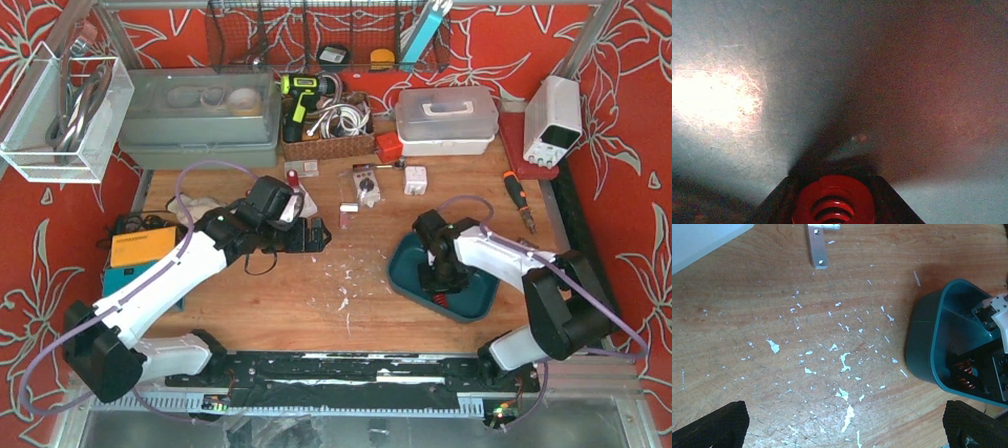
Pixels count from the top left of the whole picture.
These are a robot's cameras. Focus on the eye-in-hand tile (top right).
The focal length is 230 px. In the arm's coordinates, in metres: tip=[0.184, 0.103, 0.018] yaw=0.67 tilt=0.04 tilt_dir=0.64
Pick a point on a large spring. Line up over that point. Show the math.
Large spring: pixel (834, 209)
Spot straight below the gripper: (835, 187)
Offset right in the image ~ -0.001 m
Offset up in the image ~ -0.001 m
Image right, in the arm's axes = (cos(yaw), sin(yaw)) = (cos(0.67), sin(0.67)) = (0.784, 0.621)
Image up, in the arm's axes = (-sin(yaw), cos(yaw)) = (-0.621, 0.784)
Move = offset right * image right + offset up * image up = -0.001 * (0.784, 0.621) + (-0.001) * (-0.621, 0.784) = (0.000, -0.001) m
Goal = tip + move = (0.184, 0.103) + (0.000, -0.001) = (0.184, 0.102) m
Distance to move = sqrt(0.000**2 + (-0.001)**2) = 0.001 m
Lined up before moving (within 0.02 m)? 0.001 < 0.02, so yes
